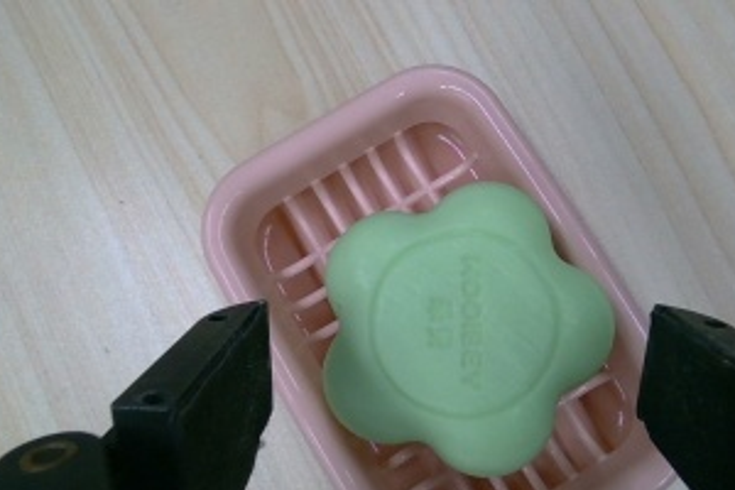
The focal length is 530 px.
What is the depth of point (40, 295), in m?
0.166
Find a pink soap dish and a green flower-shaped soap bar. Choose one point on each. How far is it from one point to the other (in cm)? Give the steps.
Pink soap dish: at (425, 138), depth ~ 15.5 cm
Green flower-shaped soap bar: at (474, 336), depth ~ 10.9 cm
Gap in the image plane ~ 5.5 cm
Depth gap = 15.5 - 10.9 = 4.6 cm
Distance = sqrt(gap in the image plane**2 + depth gap**2) = sqrt(5.5**2 + 4.6**2) = 7.2 cm
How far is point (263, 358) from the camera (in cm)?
8.8
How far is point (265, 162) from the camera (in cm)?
13.5
